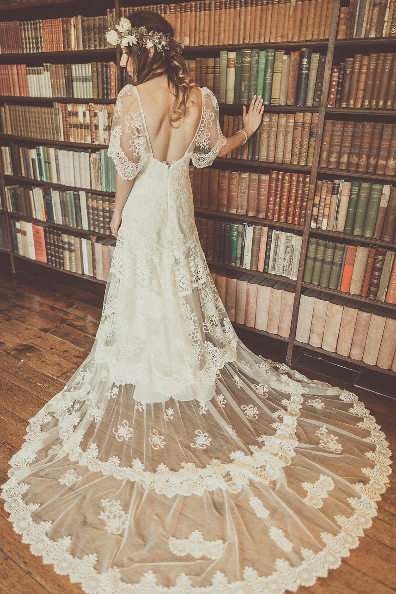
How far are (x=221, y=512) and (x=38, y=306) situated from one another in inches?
84.1

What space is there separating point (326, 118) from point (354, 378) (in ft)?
4.51

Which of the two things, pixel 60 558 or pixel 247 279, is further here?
pixel 247 279

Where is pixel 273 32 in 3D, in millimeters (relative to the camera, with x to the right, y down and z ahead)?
(355, -1246, 2116)

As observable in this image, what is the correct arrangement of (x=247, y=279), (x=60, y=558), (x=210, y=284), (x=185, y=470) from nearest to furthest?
(x=60, y=558), (x=185, y=470), (x=210, y=284), (x=247, y=279)

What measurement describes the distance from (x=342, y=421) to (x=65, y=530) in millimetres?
1270

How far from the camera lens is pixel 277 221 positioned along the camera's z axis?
2.41 m

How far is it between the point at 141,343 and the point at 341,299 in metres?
1.11

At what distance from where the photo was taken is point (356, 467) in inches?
72.9

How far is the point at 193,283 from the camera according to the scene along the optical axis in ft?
6.77

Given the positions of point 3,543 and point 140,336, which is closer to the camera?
point 3,543

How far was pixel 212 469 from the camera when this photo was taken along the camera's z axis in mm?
1791

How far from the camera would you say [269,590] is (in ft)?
4.59

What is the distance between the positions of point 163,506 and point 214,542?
0.23 m

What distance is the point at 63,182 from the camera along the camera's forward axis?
10.5ft

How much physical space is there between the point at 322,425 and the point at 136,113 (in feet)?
5.08

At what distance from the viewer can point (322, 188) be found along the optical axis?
7.30ft

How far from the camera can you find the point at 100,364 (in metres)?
2.13

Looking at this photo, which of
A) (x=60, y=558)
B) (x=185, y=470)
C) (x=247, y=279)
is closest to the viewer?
(x=60, y=558)

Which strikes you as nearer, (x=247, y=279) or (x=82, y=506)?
(x=82, y=506)

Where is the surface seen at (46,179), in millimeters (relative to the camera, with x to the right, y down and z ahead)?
(-1114, -865, 3288)

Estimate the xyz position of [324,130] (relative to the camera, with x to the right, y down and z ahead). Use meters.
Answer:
(0.59, -0.78, 2.13)

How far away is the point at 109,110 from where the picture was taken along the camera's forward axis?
2740mm
